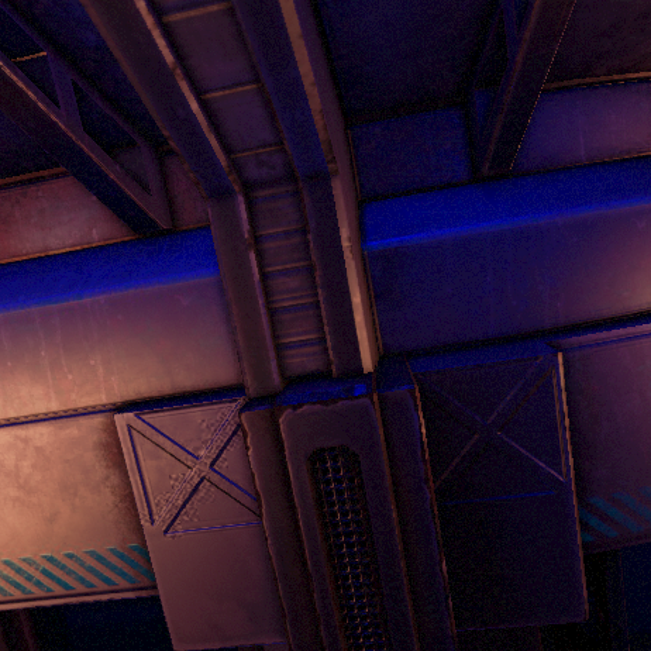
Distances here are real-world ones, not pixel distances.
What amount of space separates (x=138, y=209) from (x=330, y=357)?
2.30ft

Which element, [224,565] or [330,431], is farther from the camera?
[224,565]

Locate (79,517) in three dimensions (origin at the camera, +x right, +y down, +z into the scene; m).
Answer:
(-0.78, 0.62, 1.52)

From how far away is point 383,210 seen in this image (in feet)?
4.63

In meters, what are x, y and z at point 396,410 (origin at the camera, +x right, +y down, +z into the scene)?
(0.16, 0.19, 0.99)

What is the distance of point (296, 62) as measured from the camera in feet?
2.73

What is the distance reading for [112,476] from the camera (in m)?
1.48

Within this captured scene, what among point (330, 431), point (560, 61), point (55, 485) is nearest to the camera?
point (330, 431)

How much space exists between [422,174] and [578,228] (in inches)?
19.8

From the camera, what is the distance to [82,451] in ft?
4.87

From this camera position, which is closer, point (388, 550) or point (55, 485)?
point (388, 550)

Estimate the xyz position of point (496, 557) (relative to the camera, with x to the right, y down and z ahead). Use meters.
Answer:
(0.46, 0.62, 1.16)

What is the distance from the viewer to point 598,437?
1211 millimetres

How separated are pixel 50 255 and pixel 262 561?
118cm

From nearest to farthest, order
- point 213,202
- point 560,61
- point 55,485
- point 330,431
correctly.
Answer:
point 330,431
point 213,202
point 560,61
point 55,485

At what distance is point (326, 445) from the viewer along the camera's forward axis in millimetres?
1011

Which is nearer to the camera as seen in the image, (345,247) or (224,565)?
(345,247)

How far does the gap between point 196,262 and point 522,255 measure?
0.95m

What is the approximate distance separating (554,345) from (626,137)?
31.4 inches

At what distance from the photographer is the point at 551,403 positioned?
1.07 m

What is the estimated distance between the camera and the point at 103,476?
58.5 inches

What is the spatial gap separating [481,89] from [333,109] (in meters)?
0.48

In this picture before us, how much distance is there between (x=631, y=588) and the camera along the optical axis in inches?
83.5
